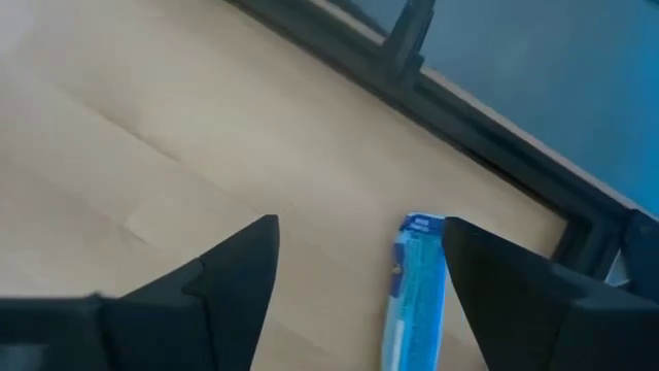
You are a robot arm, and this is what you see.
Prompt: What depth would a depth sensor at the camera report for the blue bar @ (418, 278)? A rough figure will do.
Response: The blue bar @ (418, 278) sits about 18 cm away.

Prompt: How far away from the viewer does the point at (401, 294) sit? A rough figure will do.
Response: About 18 cm from the camera.

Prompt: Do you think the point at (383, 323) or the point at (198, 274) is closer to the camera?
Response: The closer one is the point at (198, 274).

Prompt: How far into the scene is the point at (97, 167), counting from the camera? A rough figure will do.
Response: About 19 cm.

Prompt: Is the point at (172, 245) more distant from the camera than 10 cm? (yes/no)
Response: yes

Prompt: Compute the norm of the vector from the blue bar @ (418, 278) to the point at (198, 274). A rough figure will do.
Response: That's roughly 14 cm.

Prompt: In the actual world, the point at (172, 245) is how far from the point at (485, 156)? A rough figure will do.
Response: The distance is about 19 cm.

